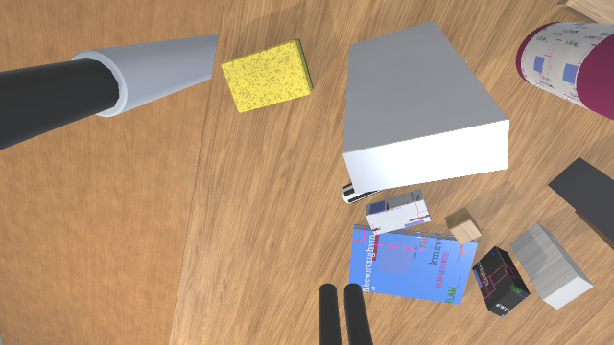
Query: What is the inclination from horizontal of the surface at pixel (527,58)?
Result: 90 deg.
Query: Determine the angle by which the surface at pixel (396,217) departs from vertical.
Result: 90 deg.
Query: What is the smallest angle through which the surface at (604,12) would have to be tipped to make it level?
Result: 0 deg.
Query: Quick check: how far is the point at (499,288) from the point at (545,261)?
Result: 6.3 centimeters.
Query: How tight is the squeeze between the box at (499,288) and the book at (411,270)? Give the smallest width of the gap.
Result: 0.6 centimeters.
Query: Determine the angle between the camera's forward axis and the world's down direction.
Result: 27 deg.
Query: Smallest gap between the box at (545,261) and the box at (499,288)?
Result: 1.1 centimeters.
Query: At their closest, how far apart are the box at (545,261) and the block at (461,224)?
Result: 5.7 centimeters.
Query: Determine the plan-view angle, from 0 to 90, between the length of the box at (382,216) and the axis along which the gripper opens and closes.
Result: 23 deg.
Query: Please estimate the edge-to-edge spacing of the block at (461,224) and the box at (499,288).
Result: 4.6 centimeters.
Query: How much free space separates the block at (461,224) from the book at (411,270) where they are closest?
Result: 0.6 centimeters.
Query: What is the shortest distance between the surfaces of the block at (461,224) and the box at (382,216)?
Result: 2.5 centimeters.
